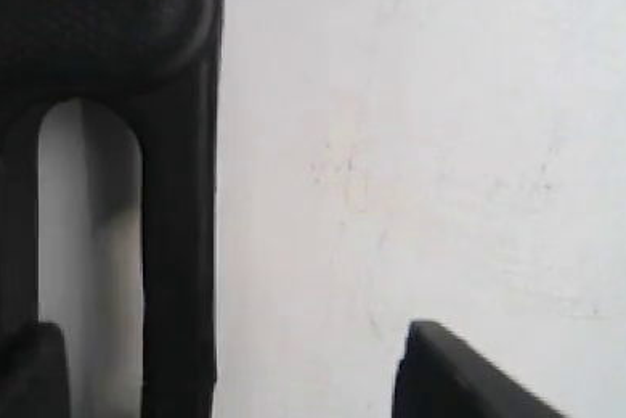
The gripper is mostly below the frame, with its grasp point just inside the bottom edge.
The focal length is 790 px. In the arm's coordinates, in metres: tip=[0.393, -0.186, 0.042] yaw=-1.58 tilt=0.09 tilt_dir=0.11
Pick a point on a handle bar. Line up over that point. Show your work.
Handle bar: pixel (174, 270)
Spot straight below the gripper: (233, 253)
Gap right in the image ≈ -0.010 m
Gap up in the image ≈ 0.014 m, after correcting for the viewing angle (in raw pixels, the point is below the landing spot)
Image right, in the arm's axes = (cos(yaw), sin(yaw)) = (cos(-1.58), sin(-1.58)) = (-0.009, -1.000)
Image up, in the arm's axes = (-sin(yaw), cos(yaw)) = (1.000, -0.009)
Move = gap right × image right + gap up × image up = -0.010 × (-0.009, -1.000) + 0.014 × (1.000, -0.009) = (0.014, 0.010) m
Goal = tip + move = (0.393, -0.186) + (0.014, 0.010) = (0.407, -0.176) m
Length of the move = √(0.014² + 0.010²) = 0.017 m
Lined up before the move (within 0.02 m)? 0.017 < 0.02, so yes
